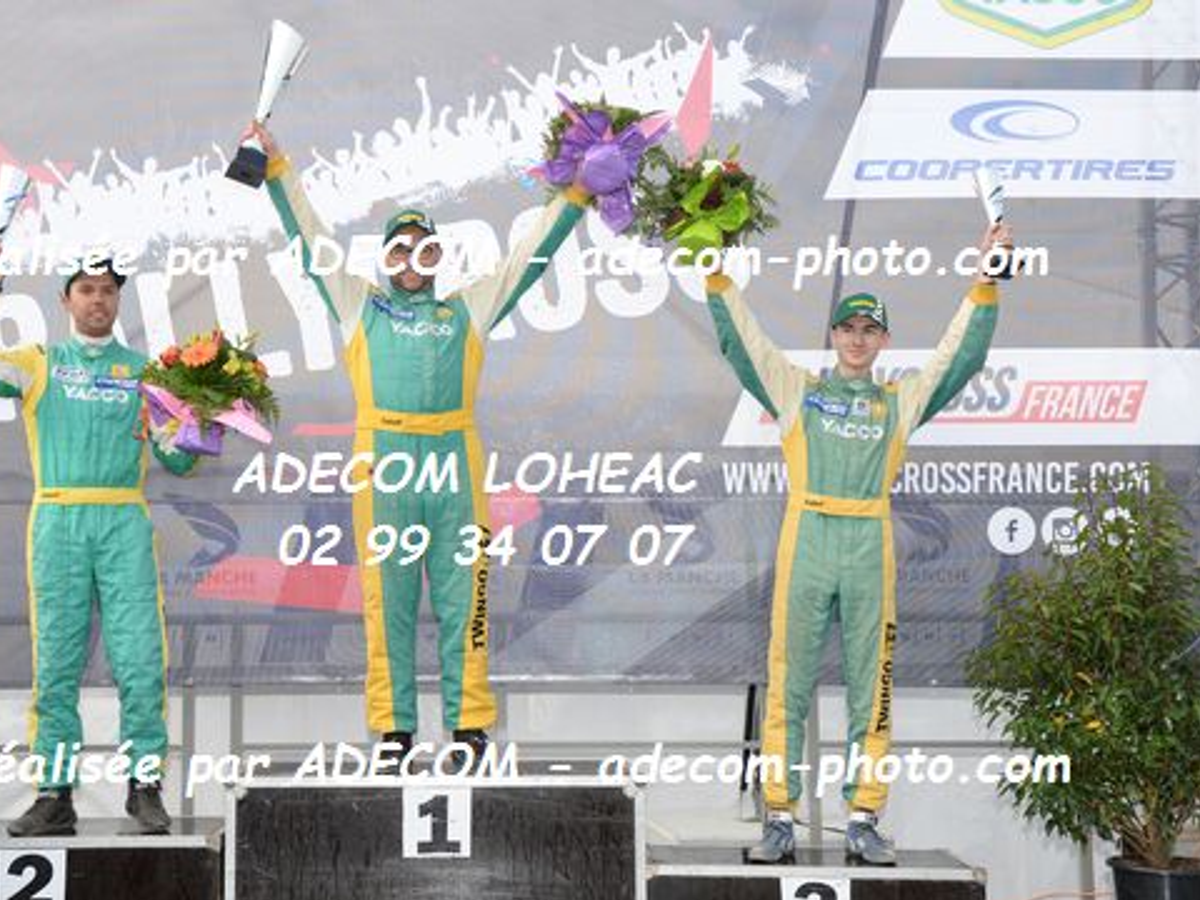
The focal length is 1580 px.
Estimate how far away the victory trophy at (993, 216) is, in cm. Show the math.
Edge pixels: (988, 169), (1001, 280)
Physical size ≈ 33.6 cm
Size in pixels = √((1001 − 988)² + (280 − 169)²) = 112 px
Depth = focal length × physical size / size in pixels = 1580 × 33.6 / 112 = 474.0 cm
